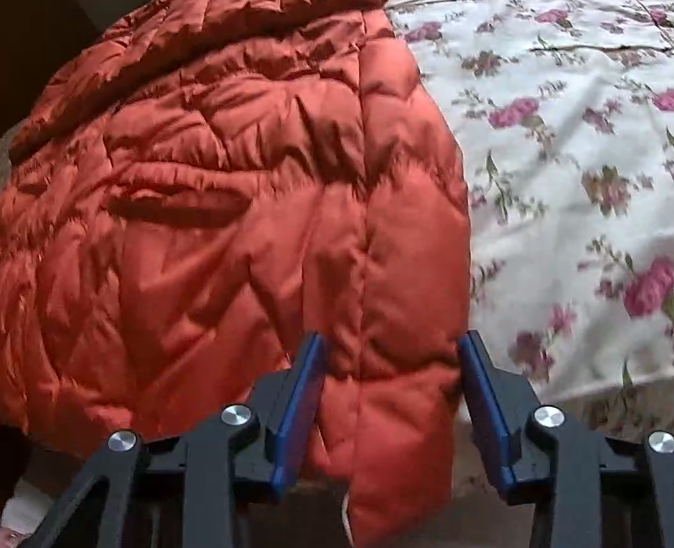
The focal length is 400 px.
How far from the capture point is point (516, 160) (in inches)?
6.62

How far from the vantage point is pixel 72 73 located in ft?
1.189

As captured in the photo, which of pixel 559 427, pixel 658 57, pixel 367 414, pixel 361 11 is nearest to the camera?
pixel 559 427

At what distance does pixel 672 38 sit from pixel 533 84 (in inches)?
5.66

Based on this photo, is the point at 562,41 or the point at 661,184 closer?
the point at 661,184

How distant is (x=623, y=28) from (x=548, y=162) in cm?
16.6

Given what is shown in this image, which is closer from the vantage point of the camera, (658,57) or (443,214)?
(443,214)

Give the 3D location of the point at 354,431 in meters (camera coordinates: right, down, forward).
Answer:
(0.005, 0.050, 0.118)

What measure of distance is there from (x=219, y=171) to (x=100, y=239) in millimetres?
81

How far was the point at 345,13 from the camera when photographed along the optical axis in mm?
249

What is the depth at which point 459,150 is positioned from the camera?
173mm

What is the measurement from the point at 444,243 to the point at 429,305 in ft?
0.083

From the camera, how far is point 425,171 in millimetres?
153

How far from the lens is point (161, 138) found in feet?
0.740

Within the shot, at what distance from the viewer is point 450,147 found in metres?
0.164

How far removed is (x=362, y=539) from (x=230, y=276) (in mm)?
109

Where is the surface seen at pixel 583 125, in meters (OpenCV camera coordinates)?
(0.125, -0.076, 0.163)

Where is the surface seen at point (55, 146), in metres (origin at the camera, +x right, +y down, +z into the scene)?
(-0.298, -0.122, 0.316)

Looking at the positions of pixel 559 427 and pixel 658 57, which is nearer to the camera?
pixel 559 427

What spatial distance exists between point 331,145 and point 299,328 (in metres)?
0.083

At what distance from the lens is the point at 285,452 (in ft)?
0.253

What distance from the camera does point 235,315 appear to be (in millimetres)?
149

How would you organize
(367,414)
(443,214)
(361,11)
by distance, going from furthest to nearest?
1. (361,11)
2. (443,214)
3. (367,414)
